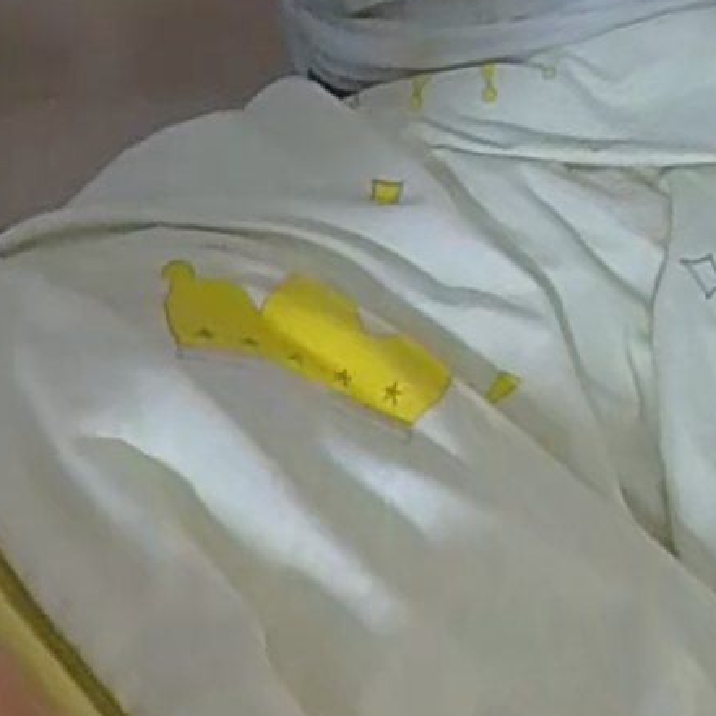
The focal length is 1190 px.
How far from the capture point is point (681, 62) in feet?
2.175

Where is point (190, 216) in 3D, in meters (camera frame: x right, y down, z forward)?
(-0.080, -0.068, 0.578)

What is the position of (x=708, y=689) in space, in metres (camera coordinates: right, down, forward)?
(0.117, 0.110, 0.400)

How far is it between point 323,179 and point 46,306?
202 millimetres

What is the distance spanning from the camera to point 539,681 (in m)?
0.362

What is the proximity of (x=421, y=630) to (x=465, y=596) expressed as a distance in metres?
0.023

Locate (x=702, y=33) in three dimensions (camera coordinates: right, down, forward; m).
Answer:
(0.200, -0.189, 0.662)

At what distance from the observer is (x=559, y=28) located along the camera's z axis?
675mm

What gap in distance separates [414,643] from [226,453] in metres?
0.085

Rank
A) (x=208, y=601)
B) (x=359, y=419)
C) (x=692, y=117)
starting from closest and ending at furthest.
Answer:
(x=208, y=601)
(x=359, y=419)
(x=692, y=117)

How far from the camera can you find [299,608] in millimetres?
355

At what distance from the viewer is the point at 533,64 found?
2.268 ft

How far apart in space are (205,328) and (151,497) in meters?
0.105

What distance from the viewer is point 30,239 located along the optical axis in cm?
59.7

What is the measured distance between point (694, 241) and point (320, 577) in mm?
332

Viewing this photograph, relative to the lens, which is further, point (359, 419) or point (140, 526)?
point (359, 419)

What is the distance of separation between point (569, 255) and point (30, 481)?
0.308 meters

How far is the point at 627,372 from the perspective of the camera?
1.862 feet

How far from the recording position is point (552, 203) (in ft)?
2.015

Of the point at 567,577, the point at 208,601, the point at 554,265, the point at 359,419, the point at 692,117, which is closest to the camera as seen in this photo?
the point at 208,601

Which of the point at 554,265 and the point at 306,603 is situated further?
the point at 554,265

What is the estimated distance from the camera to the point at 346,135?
63.1 centimetres
